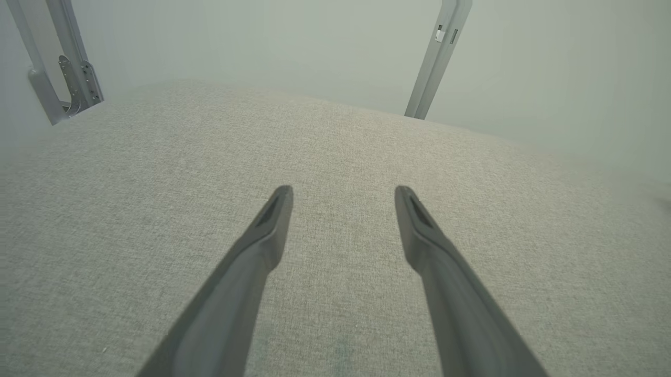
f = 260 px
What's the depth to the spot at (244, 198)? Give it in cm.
22.5 cm
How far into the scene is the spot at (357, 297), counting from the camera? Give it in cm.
17.6 cm
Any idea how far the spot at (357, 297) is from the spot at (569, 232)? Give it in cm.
25.0 cm
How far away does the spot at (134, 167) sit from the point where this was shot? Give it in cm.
23.5 cm
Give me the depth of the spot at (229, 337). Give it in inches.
2.3 in
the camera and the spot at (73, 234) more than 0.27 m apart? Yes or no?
no
